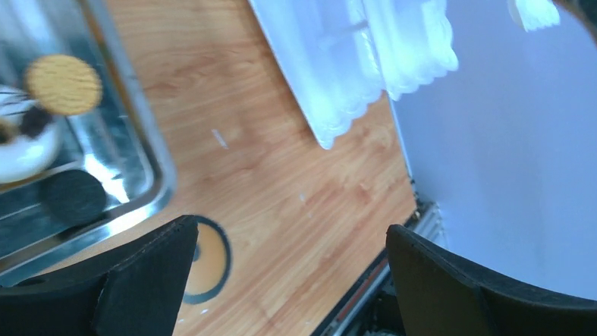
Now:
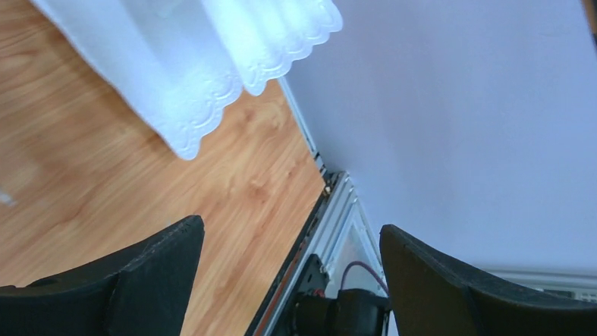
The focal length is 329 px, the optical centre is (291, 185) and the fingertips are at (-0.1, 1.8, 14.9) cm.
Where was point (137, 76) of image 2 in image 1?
[301, 84]
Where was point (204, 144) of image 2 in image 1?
[336, 142]
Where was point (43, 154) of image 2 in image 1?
[245, 122]
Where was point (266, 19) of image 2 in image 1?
[403, 54]
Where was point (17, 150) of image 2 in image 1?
[234, 117]
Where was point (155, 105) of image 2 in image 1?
[309, 107]
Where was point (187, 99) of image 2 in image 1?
[329, 108]
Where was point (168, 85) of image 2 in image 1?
[319, 95]
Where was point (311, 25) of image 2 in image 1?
[434, 63]
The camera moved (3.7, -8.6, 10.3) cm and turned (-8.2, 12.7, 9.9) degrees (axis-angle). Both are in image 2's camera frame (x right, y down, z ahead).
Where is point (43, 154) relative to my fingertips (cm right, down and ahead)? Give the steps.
Same point in image 1: (245, 122)
Lens distortion: small
Without the rotation = (245, 122) rotated by (8.2, -12.7, -9.9) degrees = (148, 82)
Disparity in x = 148 - 43 = 105 px
Pixels from centre = 148 - 291 = -143 px
Depth = (focal length · move right - pixels from centre · move ahead) / disparity = (329 · 3.7 - (-143) · 10.3) / 105 = (1217.3 - (-1472.9)) / 105 = 2690.2 / 105 = 25.6 cm
Right of the camera ≈ -19.6 cm
Down from the camera ≈ -2.5 cm
From the fingertips = (right, down, depth) - fingertips = (-19.6, -2.5, 25.6) - (-0.1, 1.8, 14.9) = (-19.5, -4.3, 10.7) cm
If I closed now, would that point be between the fingertips? no
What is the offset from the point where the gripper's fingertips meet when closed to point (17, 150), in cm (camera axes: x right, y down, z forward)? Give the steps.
Same point in image 1: (234, 117)
Lens distortion: small
Without the rotation = (234, 117) rotated by (8.2, -12.7, -9.9) degrees = (134, 78)
Disparity in x = 134 - 17 = 117 px
Pixels from centre = 134 - 291 = -157 px
Depth = (focal length · move right - pixels from centre · move ahead) / disparity = (329 · 3.7 - (-157) · 10.3) / 117 = (1217.3 - (-1617.1)) / 117 = 2834.4 / 117 = 24.2 cm
Right of the camera ≈ -20.5 cm
Down from the camera ≈ -2.6 cm
From the fingertips = (right, down, depth) - fingertips = (-20.5, -2.6, 24.2) - (-0.1, 1.8, 14.9) = (-20.4, -4.4, 9.3) cm
If I closed now, would that point be between the fingertips? no
